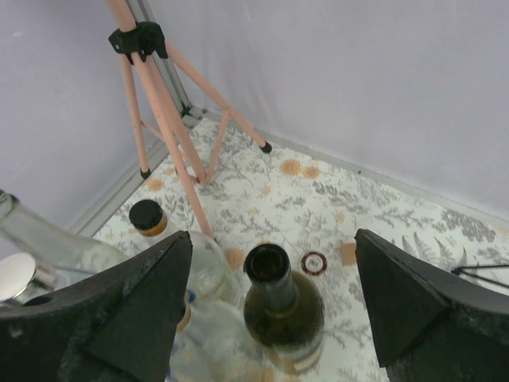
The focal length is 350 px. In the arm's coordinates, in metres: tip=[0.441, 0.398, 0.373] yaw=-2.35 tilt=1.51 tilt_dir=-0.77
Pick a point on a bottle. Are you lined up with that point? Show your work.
Bottle: pixel (284, 309)
Spot straight below the gripper: (297, 337)
Offset right in the picture ≈ -0.008 m
Offset up in the picture ≈ 0.012 m
Picture right, in the arm's axes = (cos(yaw), sin(yaw)) = (cos(-2.35), sin(-2.35)) = (-0.703, -0.711)
Picture up, in the arm's axes = (-sin(yaw), cos(yaw)) = (0.711, -0.703)
Move = offset right · picture right + offset up · picture up = -0.008 · (-0.703, -0.711) + 0.012 · (0.711, -0.703) = (0.014, -0.003) m
Goal = tip + move = (0.441, 0.398) + (0.014, -0.003) = (0.455, 0.395) m
Length of the move = √(0.014² + (-0.003)²) = 0.014 m
Lined up (within 0.02 m)? 0.014 < 0.02, so yes
